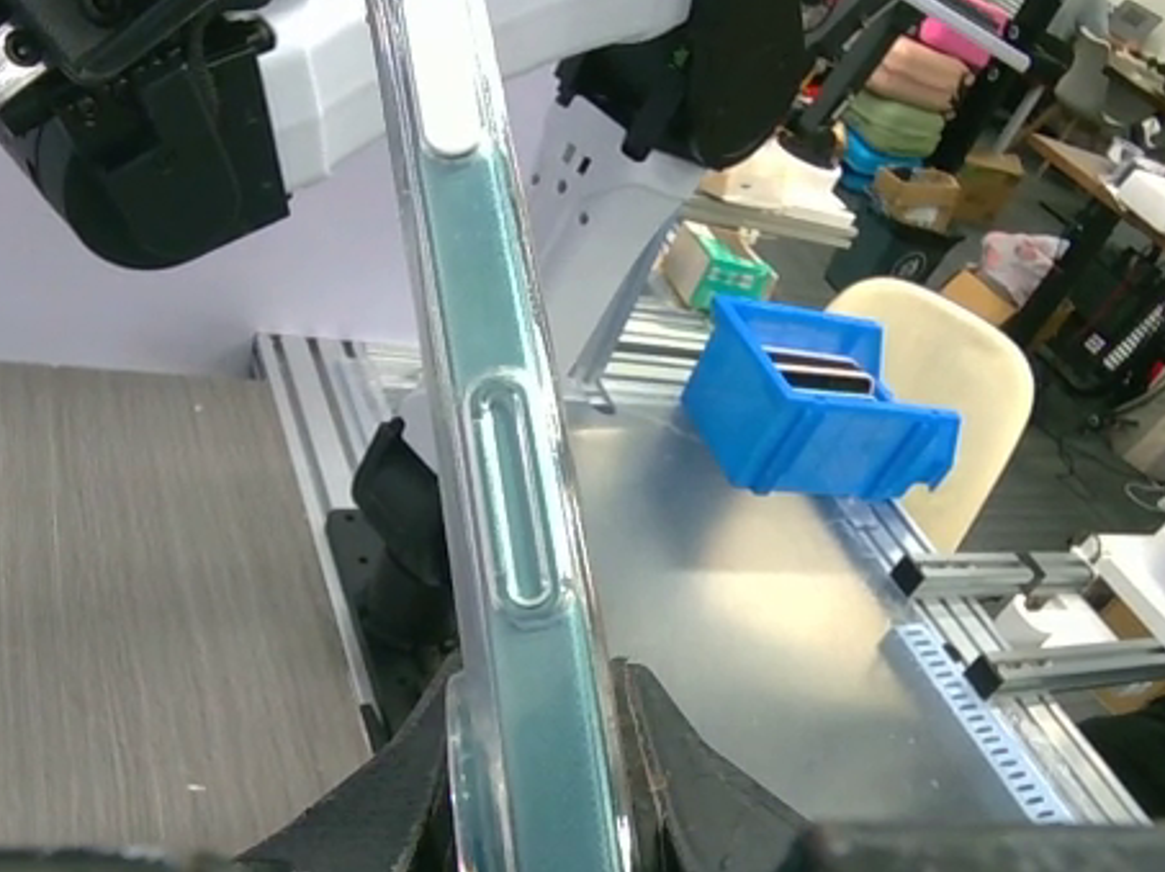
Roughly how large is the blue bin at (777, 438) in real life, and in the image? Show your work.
Physical size ≈ 24.9 cm
Opposite edges: (686, 386), (959, 425)
Size in the image = √((959 - 686)² + (425 - 386)²) = 276 px
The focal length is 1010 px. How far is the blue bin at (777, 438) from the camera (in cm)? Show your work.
Distance = focal length · physical size / size in the image = 1010 · 24.9 / 276 = 91.1 cm
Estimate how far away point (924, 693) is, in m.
0.791
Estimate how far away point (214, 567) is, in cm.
62.2
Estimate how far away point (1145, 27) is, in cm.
491.1
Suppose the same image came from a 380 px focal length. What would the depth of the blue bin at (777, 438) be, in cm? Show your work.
Distance = focal length · physical size / size in the image = 380 · 24.9 / 276 = 34.3 cm
